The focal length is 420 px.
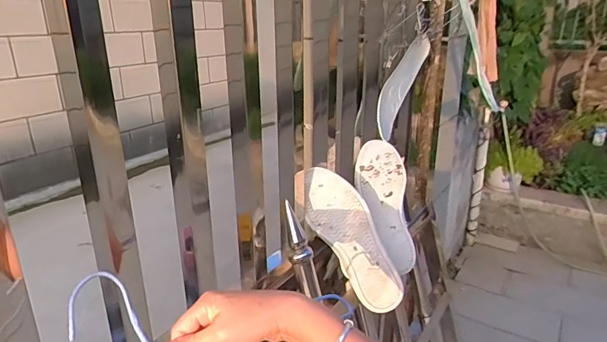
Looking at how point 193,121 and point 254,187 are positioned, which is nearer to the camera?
point 193,121

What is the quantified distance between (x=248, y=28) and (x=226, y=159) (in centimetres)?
17.6

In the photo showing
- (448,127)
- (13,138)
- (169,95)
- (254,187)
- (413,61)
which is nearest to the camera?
(13,138)

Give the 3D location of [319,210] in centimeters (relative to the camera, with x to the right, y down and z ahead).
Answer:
(2.8, 6.7, 72.5)

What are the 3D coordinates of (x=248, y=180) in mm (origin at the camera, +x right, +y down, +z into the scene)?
(-78, 13, 594)

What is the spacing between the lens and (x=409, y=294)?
3.316 feet

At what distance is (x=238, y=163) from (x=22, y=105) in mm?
277

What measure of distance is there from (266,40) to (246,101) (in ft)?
0.403

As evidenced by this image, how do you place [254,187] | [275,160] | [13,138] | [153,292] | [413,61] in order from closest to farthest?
[13,138], [153,292], [254,187], [275,160], [413,61]

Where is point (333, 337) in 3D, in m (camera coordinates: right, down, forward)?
(0.026, 0.143, 0.364)

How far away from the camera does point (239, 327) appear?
35.6 cm

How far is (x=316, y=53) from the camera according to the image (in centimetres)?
71.0

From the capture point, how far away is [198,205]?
1.655 ft

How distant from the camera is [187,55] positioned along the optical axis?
450 millimetres

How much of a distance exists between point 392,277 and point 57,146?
0.521 meters

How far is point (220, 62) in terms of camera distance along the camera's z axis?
540mm

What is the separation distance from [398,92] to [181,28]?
586 mm

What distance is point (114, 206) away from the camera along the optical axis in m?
0.399

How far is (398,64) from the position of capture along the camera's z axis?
0.913 m

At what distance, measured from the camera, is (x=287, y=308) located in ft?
1.201

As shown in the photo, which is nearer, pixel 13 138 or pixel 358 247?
pixel 13 138

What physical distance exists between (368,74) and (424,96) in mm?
421

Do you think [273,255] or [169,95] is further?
[273,255]
